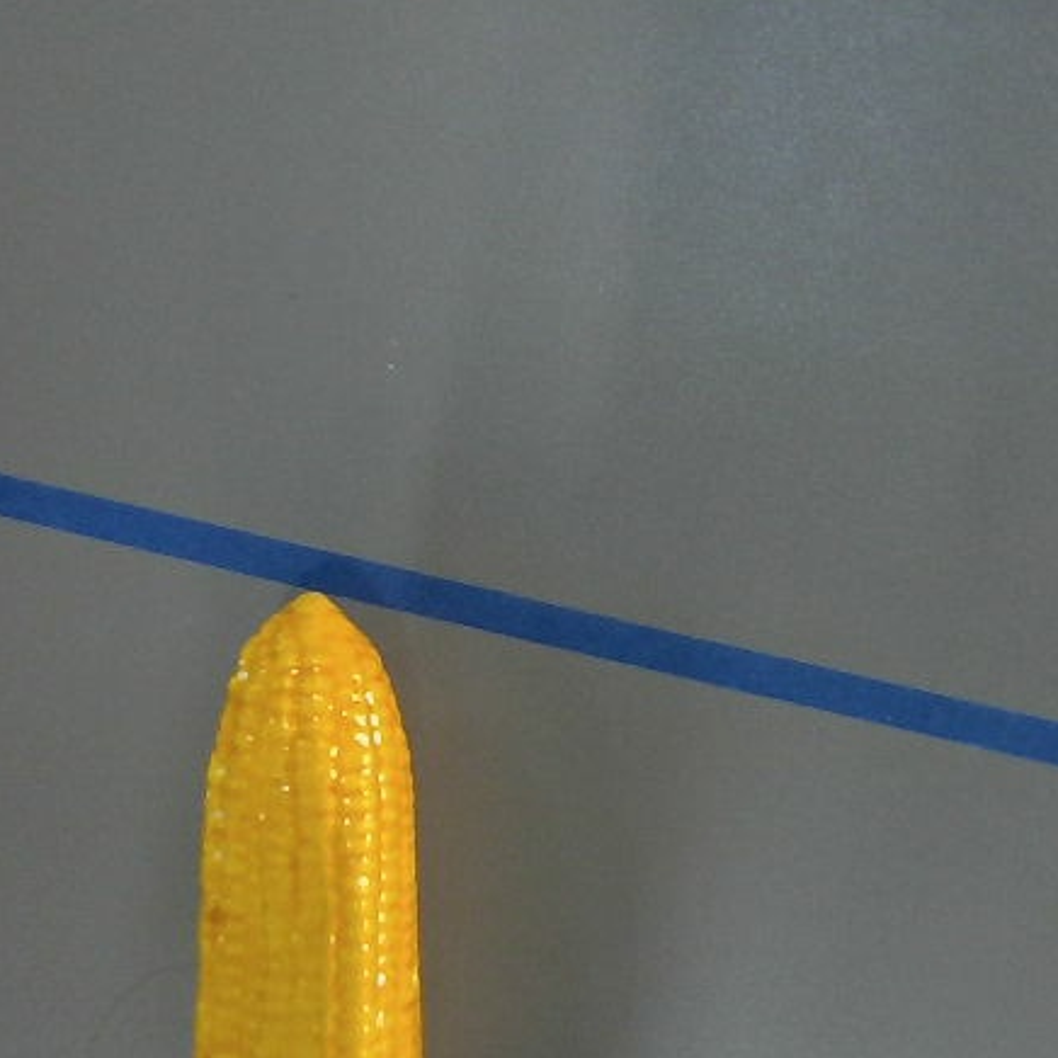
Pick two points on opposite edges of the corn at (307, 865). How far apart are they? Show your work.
True span ≈ 4.5 cm
Edges: (200, 865), (416, 865)
Span in the image = 416 - 200 = 216 px
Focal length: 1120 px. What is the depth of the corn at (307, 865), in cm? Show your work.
Distance = focal length · true span / span in the image = 1120 · 4.5 / 216 = 23.3 cm
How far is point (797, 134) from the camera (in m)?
0.268
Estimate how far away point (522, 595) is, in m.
0.268
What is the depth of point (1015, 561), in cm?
26.5
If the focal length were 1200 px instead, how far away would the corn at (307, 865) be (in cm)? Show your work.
Distance = focal length · true span / span in the image = 1200 · 4.5 / 216 = 25.0 cm
